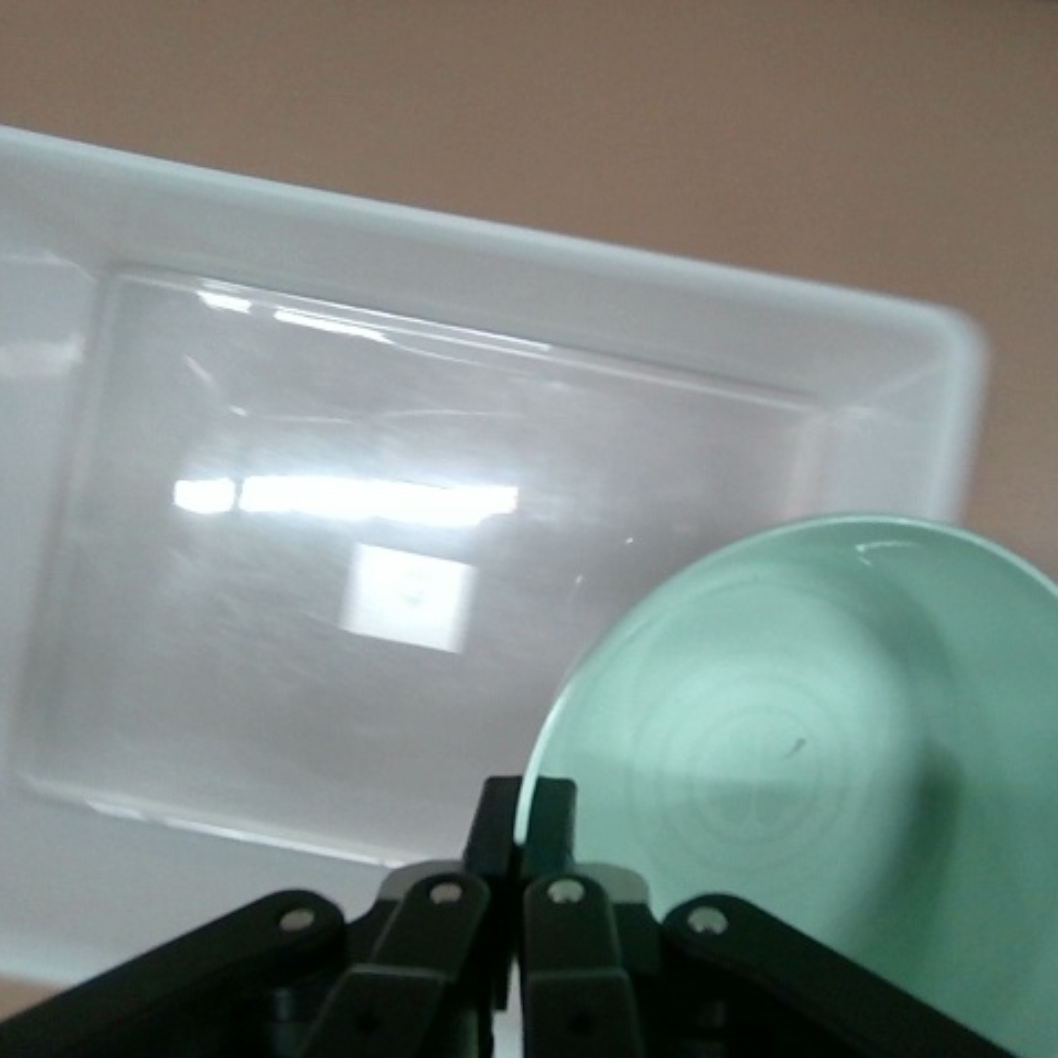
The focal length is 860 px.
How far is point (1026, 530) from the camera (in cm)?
34.5
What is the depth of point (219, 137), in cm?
34.0
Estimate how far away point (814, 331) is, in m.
0.273
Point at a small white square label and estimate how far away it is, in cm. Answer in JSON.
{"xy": [413, 598], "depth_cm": 34.1}
